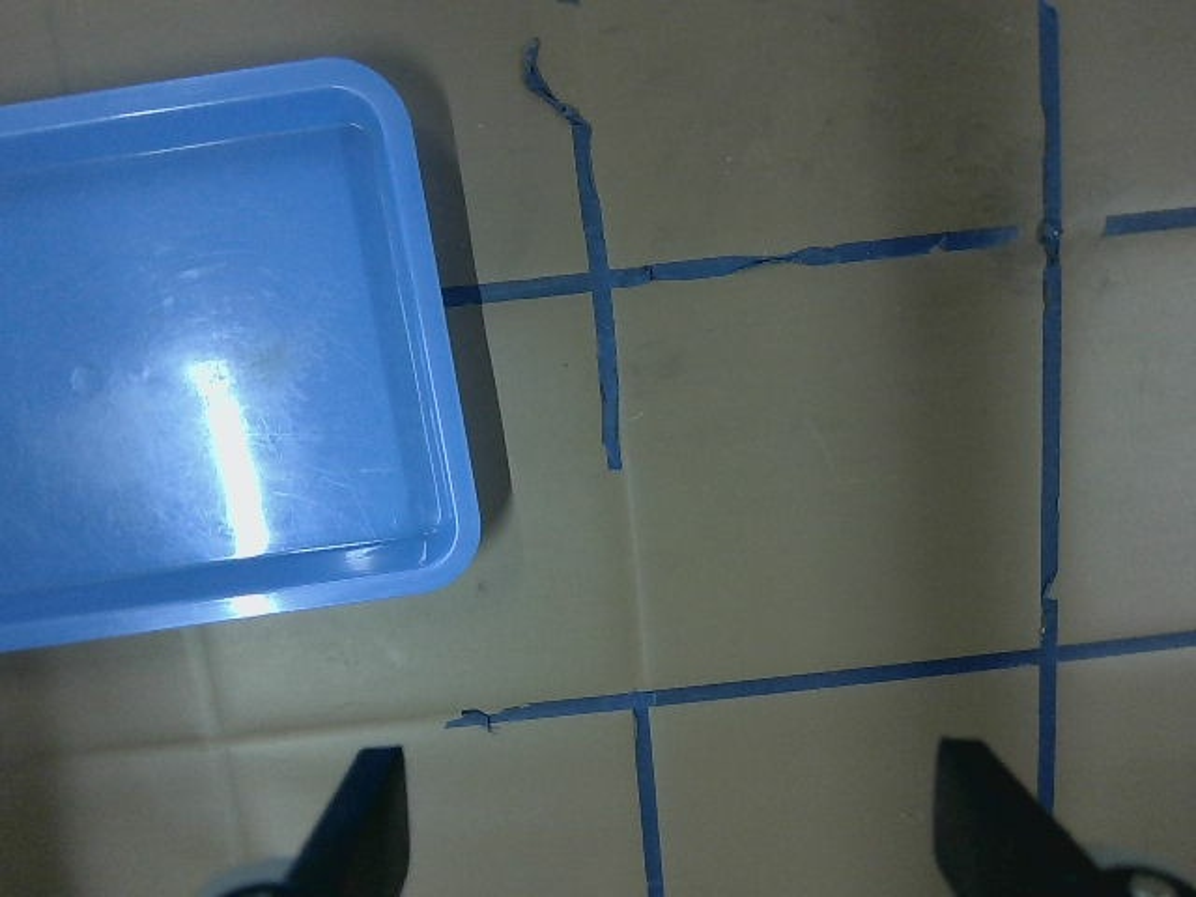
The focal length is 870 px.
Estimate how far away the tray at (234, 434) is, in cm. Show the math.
Physical size ≈ 26.5 cm
Opposite edges: (169, 82), (244, 615)
Size in the image = √((244 - 169)² + (615 - 82)²) = 538 px
Distance from the camera = focal length · physical size / size in the image = 870 · 26.5 / 538 = 42.9 cm
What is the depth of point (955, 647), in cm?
50.5
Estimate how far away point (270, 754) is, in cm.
50.9
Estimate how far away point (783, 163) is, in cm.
44.7
